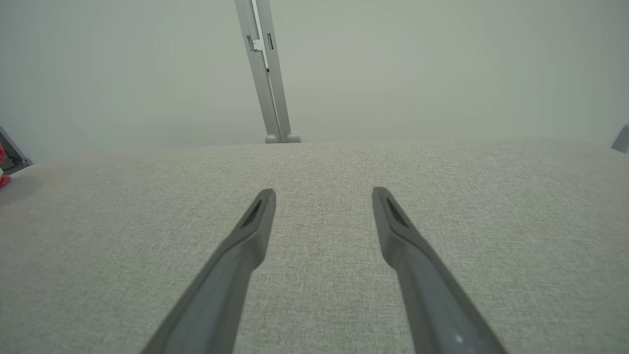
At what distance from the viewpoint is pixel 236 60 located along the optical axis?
0.62 meters

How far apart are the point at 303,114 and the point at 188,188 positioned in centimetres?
45.6

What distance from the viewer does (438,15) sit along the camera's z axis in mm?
521

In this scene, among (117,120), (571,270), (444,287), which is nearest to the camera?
(444,287)

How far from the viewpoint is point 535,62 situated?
549 mm

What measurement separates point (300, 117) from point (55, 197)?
1.738ft

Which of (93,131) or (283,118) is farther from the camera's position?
(93,131)

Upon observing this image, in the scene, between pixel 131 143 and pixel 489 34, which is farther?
pixel 131 143

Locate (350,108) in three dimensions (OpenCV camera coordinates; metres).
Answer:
(0.097, -0.185, 0.662)

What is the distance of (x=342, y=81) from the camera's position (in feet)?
2.04

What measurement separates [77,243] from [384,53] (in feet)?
2.10

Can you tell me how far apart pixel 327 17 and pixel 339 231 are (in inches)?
20.81

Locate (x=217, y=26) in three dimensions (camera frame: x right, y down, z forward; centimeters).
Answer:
(-23.6, -36.5, 57.8)

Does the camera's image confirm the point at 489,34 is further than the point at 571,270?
Yes

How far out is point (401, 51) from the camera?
1.866 feet

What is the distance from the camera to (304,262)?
0.621 feet

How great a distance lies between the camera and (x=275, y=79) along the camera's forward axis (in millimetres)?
640

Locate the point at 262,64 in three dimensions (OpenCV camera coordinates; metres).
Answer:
(-0.136, -0.291, 0.621)

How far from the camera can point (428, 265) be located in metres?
0.07

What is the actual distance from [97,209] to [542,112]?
93.6 centimetres

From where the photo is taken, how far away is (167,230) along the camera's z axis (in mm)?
232

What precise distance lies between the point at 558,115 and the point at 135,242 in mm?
923

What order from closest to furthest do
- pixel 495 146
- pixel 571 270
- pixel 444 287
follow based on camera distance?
pixel 444 287 → pixel 571 270 → pixel 495 146
